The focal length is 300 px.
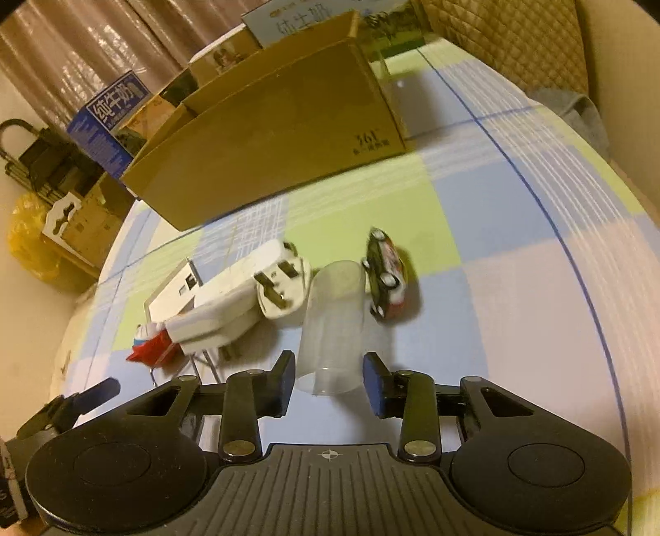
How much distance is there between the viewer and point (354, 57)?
0.20 meters

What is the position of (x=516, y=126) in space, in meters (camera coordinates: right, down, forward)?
(0.186, -0.158, 0.236)

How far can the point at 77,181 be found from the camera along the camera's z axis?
1.39 m

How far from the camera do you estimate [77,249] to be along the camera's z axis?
1141mm

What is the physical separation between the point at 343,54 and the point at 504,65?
566 mm

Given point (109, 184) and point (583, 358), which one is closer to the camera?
point (583, 358)

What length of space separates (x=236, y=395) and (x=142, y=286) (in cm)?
40.9

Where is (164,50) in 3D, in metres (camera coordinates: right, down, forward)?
(-0.814, -1.159, 1.021)

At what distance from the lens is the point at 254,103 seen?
240mm

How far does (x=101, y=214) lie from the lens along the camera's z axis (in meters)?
1.03

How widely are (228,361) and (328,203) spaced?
6.85 inches

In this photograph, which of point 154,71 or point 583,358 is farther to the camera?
point 154,71

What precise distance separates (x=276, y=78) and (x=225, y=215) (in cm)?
20.6

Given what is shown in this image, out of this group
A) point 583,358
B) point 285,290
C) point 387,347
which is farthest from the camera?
point 285,290

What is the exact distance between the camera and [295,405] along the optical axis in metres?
0.20

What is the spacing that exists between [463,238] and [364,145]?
141 mm

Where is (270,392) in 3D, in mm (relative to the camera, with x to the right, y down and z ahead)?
(-19, 34, 92)

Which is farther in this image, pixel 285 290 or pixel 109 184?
pixel 109 184

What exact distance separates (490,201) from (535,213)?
0.04 m

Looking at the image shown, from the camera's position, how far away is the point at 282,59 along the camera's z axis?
367 mm

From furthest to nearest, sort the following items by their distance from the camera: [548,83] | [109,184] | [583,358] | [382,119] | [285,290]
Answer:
[109,184] → [548,83] → [382,119] → [285,290] → [583,358]

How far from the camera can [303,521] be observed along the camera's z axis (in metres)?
0.04

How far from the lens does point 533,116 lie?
233mm
